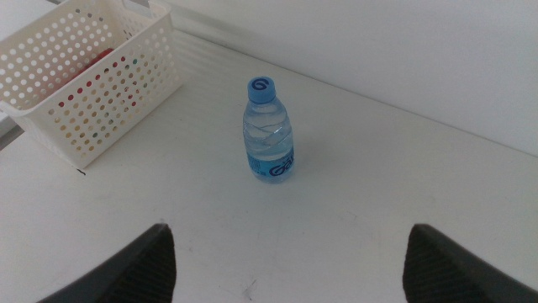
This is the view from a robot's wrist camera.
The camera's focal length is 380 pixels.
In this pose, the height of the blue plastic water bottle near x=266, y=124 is 17.1 cm.
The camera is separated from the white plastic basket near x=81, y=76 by 49.1 cm.
